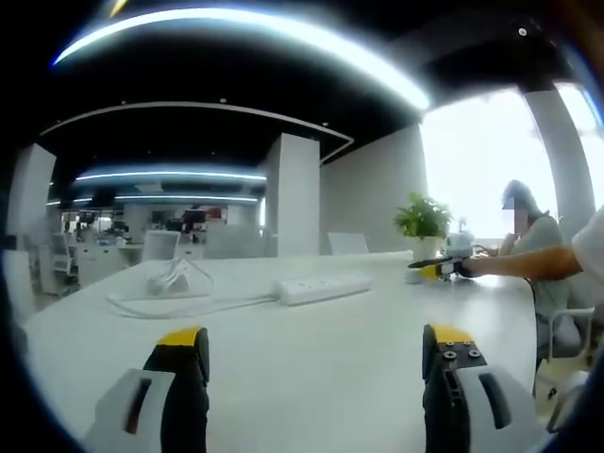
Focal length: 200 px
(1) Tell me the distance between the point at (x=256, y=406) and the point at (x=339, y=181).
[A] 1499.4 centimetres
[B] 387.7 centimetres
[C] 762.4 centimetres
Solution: [B]
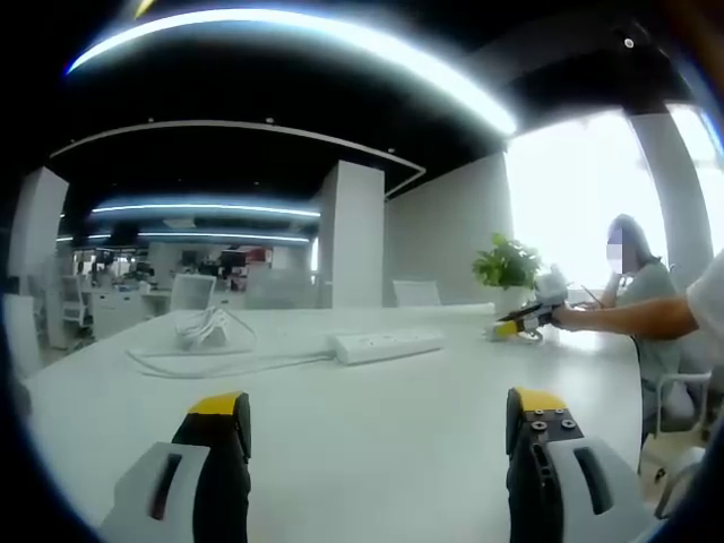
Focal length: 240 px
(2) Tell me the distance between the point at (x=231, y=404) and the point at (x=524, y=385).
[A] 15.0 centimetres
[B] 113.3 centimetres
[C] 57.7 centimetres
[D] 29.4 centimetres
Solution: [D]
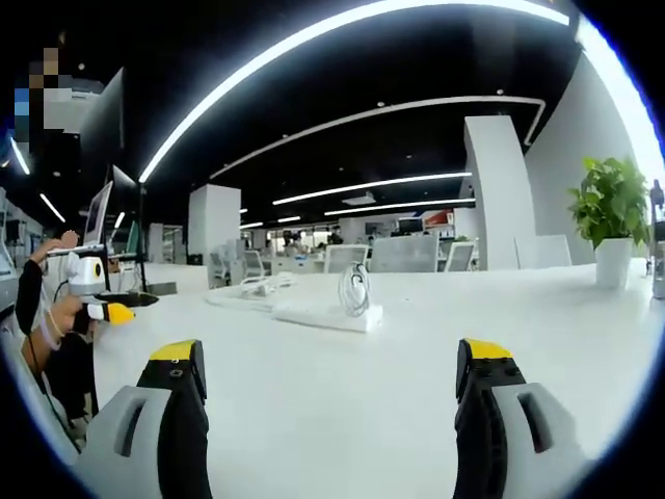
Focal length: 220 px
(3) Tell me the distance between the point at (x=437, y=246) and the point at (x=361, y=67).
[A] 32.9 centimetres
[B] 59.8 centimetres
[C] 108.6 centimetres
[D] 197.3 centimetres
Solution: [D]
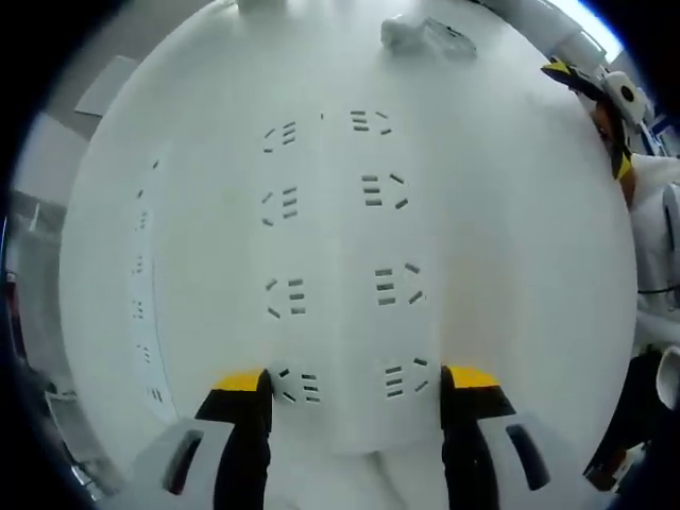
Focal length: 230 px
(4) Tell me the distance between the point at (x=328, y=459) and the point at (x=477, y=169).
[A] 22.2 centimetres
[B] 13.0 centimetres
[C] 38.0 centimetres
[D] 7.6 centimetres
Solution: [A]
